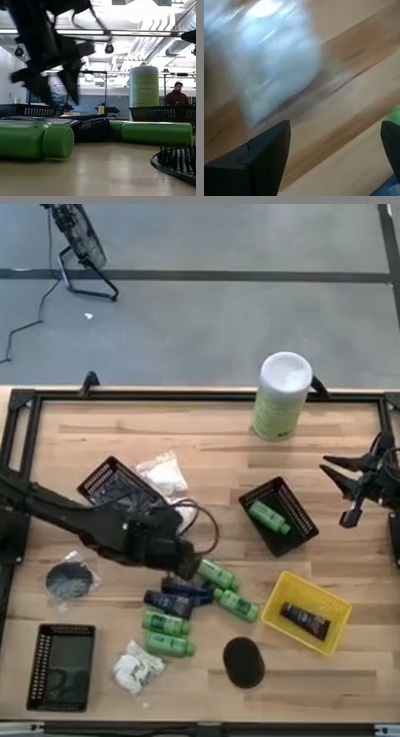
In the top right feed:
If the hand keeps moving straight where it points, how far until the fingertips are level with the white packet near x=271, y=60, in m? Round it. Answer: 0.04m or so.
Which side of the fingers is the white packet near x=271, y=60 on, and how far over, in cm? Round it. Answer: Maybe 5cm to the left.
